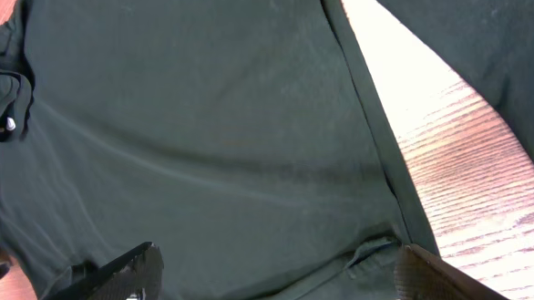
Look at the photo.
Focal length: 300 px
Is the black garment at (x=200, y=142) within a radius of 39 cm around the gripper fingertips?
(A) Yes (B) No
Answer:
(A) Yes
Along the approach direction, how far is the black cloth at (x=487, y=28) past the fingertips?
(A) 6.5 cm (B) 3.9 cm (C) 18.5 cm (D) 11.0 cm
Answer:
(D) 11.0 cm
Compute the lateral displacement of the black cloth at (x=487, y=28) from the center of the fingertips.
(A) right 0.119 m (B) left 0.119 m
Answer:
(A) right 0.119 m
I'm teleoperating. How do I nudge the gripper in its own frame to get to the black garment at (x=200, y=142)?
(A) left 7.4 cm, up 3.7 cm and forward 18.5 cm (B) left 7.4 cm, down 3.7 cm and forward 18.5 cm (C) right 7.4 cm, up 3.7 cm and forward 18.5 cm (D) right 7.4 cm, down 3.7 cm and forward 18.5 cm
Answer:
(B) left 7.4 cm, down 3.7 cm and forward 18.5 cm
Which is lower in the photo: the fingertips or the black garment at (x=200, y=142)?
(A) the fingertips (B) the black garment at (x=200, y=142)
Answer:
(A) the fingertips
